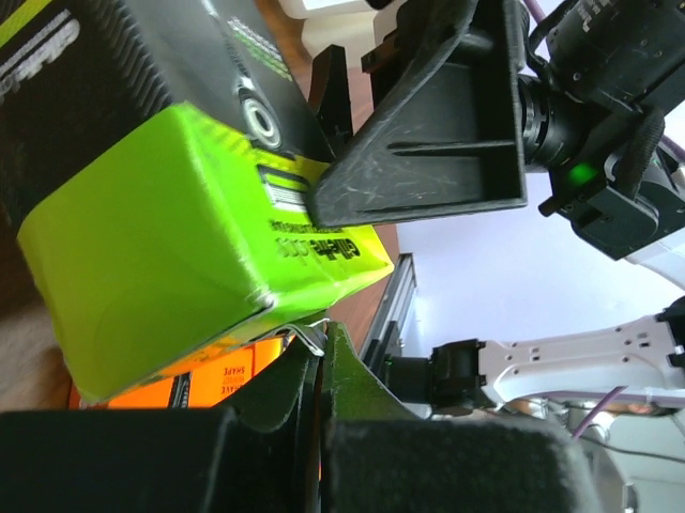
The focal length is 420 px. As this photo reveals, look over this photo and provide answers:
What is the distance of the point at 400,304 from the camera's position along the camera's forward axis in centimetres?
72.8

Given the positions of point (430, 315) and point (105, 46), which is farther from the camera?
point (430, 315)

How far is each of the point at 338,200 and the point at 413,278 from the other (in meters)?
0.723

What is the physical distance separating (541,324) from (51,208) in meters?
0.853

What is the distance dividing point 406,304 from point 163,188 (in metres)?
0.705

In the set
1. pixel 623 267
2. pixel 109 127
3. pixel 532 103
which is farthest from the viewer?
pixel 623 267

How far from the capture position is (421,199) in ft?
0.462

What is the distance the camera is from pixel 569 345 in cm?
45.7

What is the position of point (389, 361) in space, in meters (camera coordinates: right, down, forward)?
(0.054, 0.140, 0.575)

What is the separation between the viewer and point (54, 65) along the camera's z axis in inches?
3.55

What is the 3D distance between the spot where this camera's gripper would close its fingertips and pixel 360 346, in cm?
39.0

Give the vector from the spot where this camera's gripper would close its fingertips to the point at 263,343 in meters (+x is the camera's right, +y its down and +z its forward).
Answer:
(-0.046, 0.029, 0.116)

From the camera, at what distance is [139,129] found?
0.266 ft

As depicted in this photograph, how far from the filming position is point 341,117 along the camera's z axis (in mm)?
225

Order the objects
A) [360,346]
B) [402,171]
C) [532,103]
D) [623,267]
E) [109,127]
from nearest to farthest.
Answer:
[109,127] → [402,171] → [532,103] → [360,346] → [623,267]

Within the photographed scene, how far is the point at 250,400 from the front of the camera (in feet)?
0.258

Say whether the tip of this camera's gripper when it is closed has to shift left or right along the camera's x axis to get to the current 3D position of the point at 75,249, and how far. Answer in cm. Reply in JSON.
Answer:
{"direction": "left", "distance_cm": 4.9}

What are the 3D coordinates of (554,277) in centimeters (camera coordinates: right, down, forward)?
(37.4, 3.2, 75.5)

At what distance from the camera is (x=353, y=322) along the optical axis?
50.4 centimetres

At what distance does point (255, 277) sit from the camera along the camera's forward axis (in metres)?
0.077

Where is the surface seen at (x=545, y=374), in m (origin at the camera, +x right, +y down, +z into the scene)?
(0.216, 0.127, 0.458)

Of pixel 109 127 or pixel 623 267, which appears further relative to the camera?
pixel 623 267

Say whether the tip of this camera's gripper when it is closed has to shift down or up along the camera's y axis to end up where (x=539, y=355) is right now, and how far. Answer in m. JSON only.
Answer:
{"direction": "down", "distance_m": 0.084}

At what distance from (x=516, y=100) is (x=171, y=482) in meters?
0.155

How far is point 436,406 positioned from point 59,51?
522mm

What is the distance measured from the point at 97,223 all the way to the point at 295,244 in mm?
41

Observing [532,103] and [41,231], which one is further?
[532,103]
